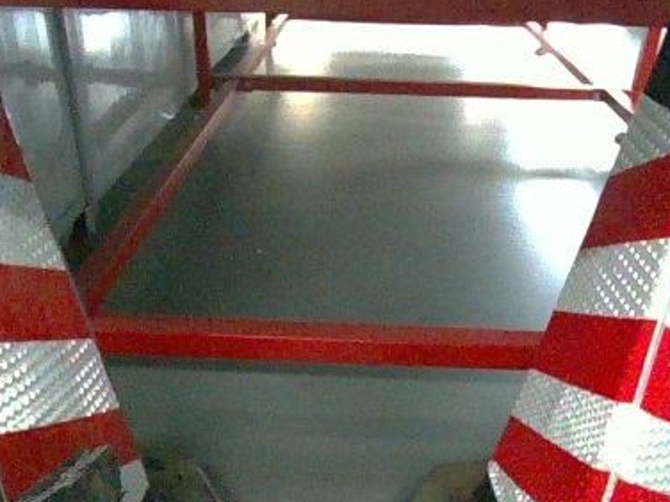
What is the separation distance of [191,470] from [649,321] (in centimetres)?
52.3

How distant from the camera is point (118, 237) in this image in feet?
3.754

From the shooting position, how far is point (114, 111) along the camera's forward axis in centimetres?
149.6

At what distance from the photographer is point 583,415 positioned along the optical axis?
1.844 ft

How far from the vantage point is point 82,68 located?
133.5cm

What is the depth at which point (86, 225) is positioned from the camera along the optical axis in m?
1.356

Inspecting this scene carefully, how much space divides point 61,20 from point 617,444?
1.105 m

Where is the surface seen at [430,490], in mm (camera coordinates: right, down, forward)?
(111, 279, 815)

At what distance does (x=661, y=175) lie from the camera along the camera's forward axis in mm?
500

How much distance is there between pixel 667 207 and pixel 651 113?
77 mm

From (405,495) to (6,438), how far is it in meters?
0.484

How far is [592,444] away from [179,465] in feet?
1.532

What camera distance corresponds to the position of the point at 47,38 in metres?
1.194

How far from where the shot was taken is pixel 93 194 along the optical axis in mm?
1377

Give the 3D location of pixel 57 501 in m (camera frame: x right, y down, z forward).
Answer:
(-0.032, 0.029, 0.081)

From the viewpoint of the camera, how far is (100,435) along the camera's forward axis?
2.024 ft

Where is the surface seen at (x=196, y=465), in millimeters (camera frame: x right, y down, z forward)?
(-158, 246, 809)

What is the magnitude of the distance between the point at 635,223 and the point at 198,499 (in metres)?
0.522
